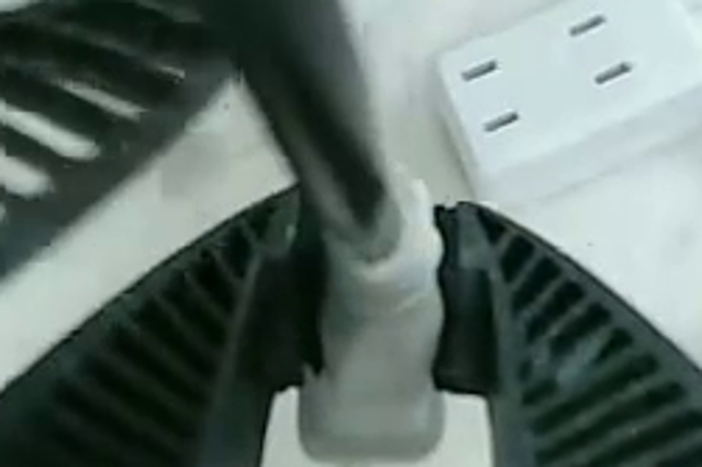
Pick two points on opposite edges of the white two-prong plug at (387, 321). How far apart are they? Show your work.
Physical size ≈ 1.2 cm
Opposite edges: (323, 321), (443, 321)
Size in the image = 443 - 323 = 120 px
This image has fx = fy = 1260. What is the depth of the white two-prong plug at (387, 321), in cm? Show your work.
Distance = focal length × physical size / size in the image = 1260 × 1.2 / 120 = 12.6 cm
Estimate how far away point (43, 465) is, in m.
0.090
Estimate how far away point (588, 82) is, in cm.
23.1
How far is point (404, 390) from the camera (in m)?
0.126
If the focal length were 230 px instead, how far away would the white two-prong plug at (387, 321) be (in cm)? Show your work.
Distance = focal length × physical size / size in the image = 230 × 1.2 / 120 = 2.3 cm
